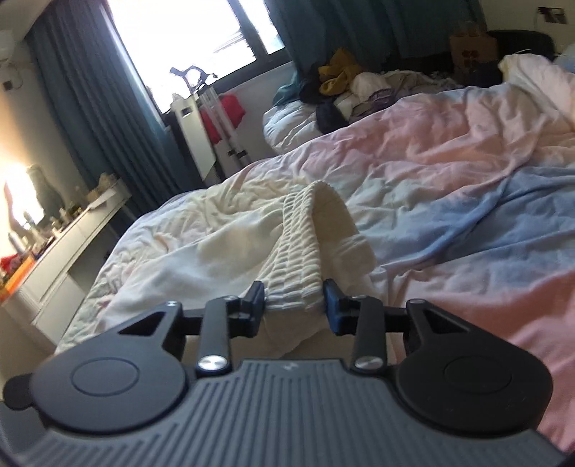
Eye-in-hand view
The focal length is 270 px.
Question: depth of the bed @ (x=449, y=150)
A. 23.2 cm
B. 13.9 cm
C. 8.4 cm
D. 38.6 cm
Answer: D

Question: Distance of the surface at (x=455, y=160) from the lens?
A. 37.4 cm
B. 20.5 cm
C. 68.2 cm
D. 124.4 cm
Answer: A

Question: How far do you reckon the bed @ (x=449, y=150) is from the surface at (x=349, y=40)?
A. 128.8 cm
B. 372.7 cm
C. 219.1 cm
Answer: A

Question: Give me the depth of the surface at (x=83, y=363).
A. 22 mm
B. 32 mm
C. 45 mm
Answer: C

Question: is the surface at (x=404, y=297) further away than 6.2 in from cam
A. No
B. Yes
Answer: B

